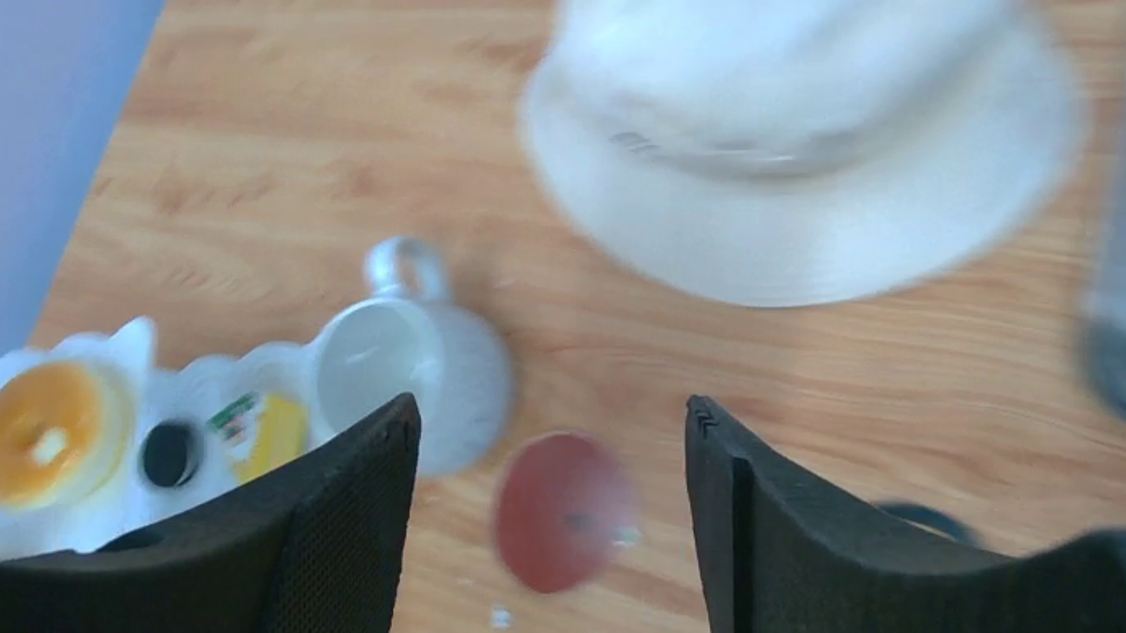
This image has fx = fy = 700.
### If the handle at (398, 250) slid into the round orange pastry, which way would the round orange pastry get knocked from the camera's view, left or right?
left

### To tow the round orange pastry closer to the centre of the photo, which side of it should the rope be tied to, left or right?
right

### Scanning the photo from top to bottom, do you reach the handle after the round orange pastry?
no

